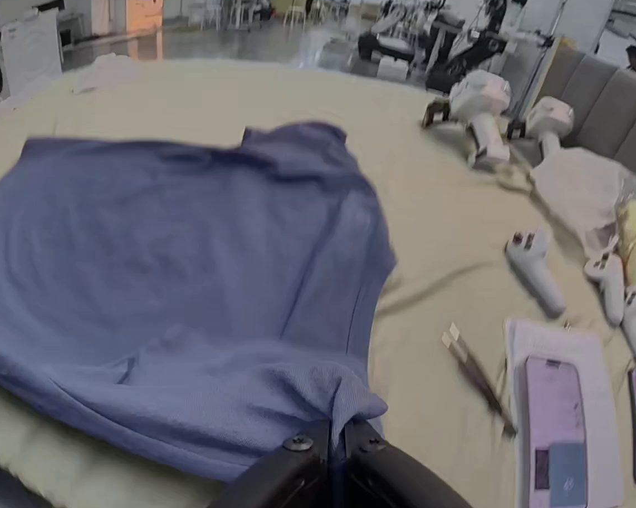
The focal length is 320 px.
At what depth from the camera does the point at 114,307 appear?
0.847 ft

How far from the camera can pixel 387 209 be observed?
0.413 m

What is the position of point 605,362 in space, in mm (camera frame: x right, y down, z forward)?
(343, 121, 256)

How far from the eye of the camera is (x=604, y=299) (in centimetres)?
34.8

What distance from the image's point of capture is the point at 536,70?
2.391 metres

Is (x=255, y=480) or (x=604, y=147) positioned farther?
(x=604, y=147)

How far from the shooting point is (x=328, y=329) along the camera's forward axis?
267mm

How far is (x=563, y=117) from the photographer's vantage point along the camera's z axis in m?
0.570

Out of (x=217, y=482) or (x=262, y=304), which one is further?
(x=262, y=304)

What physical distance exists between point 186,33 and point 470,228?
19.980ft

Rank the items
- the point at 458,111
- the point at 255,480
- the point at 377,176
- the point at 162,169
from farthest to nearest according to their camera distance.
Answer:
the point at 458,111, the point at 377,176, the point at 162,169, the point at 255,480

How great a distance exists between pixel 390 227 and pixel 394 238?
0.019 meters

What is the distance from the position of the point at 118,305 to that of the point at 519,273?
46.9 centimetres

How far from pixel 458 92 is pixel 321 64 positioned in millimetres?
3074

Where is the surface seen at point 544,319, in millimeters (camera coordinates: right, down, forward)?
(274, 74, 311)

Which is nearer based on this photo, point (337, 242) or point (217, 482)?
point (217, 482)

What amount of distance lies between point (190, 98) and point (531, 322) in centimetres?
77.0

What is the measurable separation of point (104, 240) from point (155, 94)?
54.1 cm

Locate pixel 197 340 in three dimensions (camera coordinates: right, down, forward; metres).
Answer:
(-0.102, 0.070, 0.247)

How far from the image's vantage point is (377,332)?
276 millimetres

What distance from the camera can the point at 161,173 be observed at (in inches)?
16.31

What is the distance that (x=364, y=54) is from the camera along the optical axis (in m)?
3.458

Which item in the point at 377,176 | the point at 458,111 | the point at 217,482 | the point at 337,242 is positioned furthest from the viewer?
the point at 458,111
